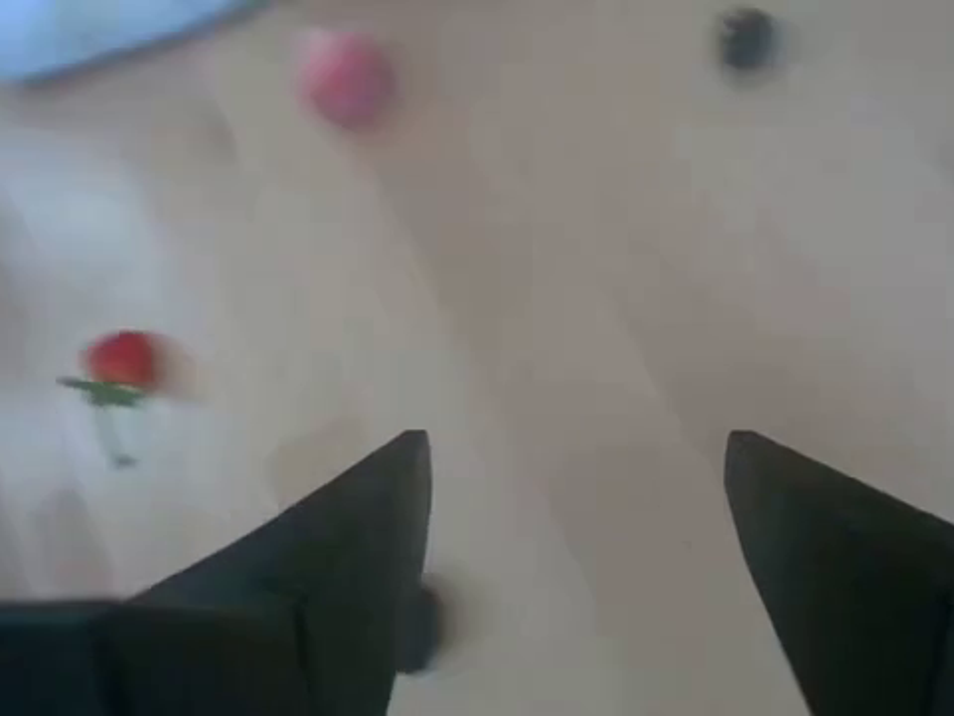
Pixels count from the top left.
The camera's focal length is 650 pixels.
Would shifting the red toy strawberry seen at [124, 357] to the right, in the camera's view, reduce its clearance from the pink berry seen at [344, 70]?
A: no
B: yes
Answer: B
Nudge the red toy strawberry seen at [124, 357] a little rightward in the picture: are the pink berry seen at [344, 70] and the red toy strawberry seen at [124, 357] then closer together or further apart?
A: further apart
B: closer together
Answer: B
